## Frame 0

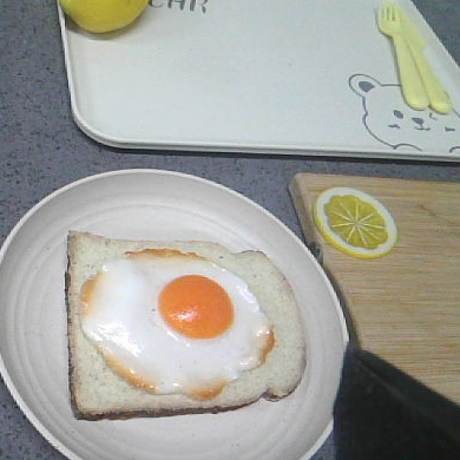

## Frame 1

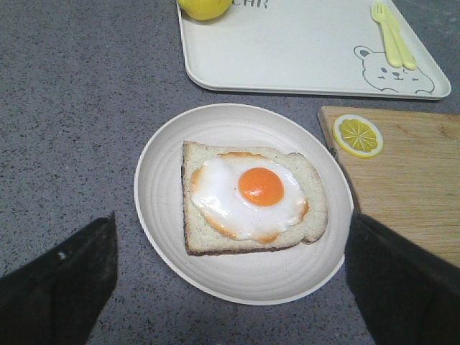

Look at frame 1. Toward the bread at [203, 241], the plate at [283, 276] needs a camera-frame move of 6.6 centimetres left, 3.1 centimetres up and 0.9 centimetres back.
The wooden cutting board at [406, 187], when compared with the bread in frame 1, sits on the right.
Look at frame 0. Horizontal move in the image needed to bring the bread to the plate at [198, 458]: right.
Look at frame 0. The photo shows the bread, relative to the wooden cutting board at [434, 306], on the left.
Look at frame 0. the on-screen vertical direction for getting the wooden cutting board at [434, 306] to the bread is down
